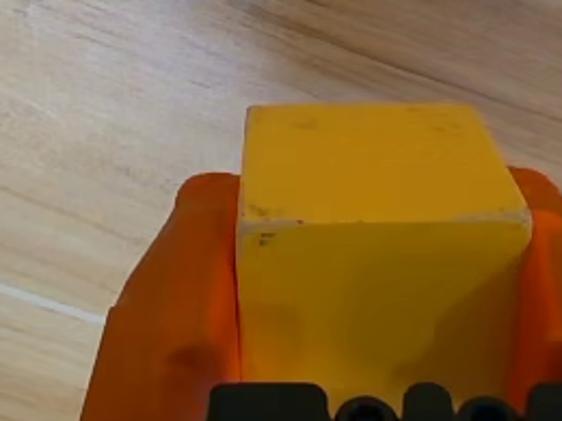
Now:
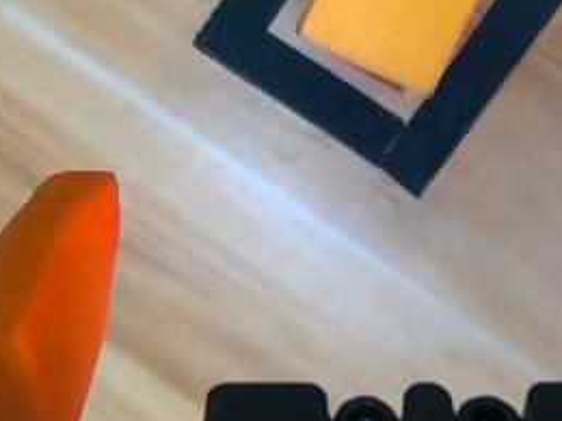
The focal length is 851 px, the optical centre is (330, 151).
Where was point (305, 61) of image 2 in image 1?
out of view
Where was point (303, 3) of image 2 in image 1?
out of view
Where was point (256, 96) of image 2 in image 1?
out of view
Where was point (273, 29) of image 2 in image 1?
out of view
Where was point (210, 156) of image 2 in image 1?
out of view
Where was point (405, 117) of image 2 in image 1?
out of view
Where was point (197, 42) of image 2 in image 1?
out of view
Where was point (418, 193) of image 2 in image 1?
out of view
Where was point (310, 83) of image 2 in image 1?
out of view
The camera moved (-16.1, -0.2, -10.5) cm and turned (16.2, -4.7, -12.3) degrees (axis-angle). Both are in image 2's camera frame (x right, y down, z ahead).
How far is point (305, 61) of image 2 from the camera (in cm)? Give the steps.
In image 1: out of view, so can't triangulate
Estimated depth ≈ 31.3 cm
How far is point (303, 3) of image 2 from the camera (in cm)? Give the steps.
In image 1: out of view, so can't triangulate
Estimated depth ≈ 31.0 cm
